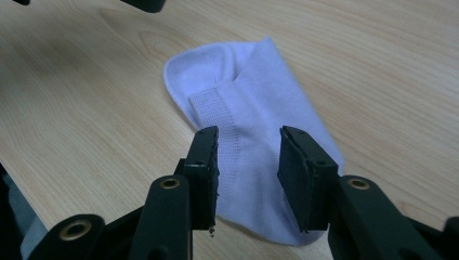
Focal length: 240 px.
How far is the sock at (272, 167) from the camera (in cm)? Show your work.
Physical size ≈ 13.5 cm
Edges: (223, 43), (303, 243)
Apparent size = √((303 - 223)² + (243 - 43)²) = 215 px
Depth = focal length × physical size / apparent size = 240 × 13.5 / 215 = 15.1 cm
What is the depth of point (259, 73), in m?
0.147
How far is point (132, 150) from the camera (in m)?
0.146
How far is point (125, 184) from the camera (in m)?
0.136
